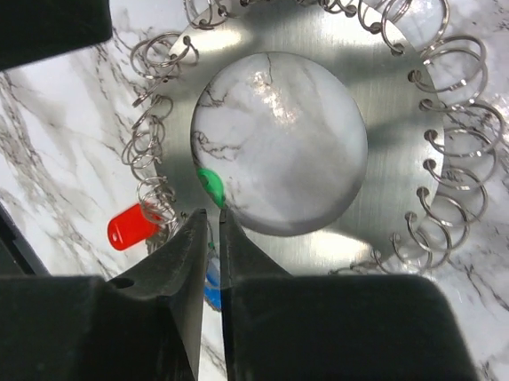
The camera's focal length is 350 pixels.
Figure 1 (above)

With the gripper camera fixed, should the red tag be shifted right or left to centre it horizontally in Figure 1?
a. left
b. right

b.

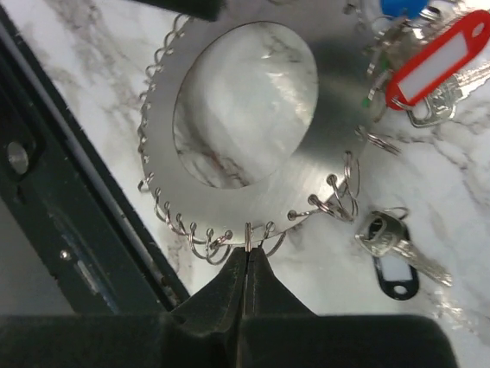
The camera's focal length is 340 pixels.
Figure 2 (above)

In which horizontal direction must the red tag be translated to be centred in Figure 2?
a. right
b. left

b.

